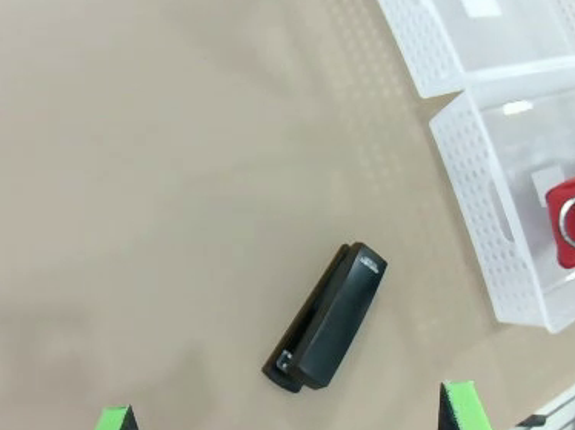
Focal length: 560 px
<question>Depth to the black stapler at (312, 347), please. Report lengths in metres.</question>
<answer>~0.369 m</answer>
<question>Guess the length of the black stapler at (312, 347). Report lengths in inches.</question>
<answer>~4.7 in</answer>
